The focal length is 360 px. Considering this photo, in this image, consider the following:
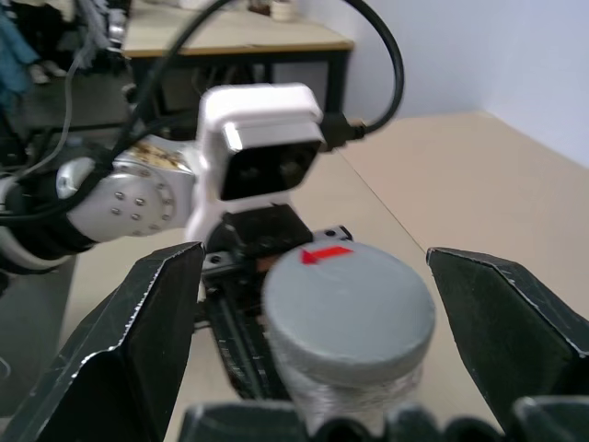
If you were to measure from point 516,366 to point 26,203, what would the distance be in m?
0.262

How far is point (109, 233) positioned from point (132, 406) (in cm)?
20.6

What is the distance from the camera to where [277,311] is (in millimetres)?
95

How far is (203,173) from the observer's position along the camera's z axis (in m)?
0.163

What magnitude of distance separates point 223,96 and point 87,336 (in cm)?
10.4

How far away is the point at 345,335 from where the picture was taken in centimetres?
8.8

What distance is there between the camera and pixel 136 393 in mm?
61

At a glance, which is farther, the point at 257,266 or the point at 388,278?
the point at 257,266

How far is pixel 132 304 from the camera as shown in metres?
0.065

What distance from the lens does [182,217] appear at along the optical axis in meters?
0.252

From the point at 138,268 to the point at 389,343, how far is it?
0.061m

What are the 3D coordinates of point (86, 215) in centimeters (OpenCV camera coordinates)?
(-12.9, -0.4, 22.9)

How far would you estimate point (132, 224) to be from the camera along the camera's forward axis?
241mm

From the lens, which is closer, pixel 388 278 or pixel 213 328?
pixel 388 278

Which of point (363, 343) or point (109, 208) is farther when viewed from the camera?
point (109, 208)

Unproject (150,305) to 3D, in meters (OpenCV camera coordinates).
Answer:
(-0.025, 0.015, 0.066)

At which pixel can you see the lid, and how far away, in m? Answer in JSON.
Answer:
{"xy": [347, 308], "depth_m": 0.094}

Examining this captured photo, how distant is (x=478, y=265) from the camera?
0.262ft
